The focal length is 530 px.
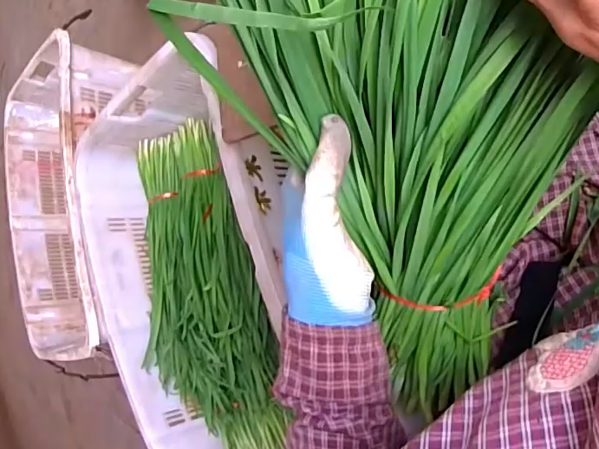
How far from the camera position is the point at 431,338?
369 millimetres

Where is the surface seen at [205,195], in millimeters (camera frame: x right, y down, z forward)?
(-166, -44, 925)

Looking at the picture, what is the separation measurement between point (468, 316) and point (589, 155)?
22.6 centimetres

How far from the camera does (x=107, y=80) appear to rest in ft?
3.720

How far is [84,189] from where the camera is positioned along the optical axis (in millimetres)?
980

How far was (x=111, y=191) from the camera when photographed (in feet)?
3.305

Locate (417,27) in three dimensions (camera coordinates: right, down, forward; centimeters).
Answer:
(6.1, -10.5, 26.5)

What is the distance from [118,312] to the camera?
0.945 meters

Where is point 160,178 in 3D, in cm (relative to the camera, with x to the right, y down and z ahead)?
(-26.8, -7.3, 99.2)

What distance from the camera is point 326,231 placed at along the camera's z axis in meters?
0.329

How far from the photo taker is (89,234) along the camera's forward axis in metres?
0.954

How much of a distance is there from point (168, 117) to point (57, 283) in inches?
25.72

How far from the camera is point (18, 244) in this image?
1279 millimetres

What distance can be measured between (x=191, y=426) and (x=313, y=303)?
70.2 cm

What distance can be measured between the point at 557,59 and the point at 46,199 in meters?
1.410

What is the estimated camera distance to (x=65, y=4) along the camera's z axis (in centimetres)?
182.8
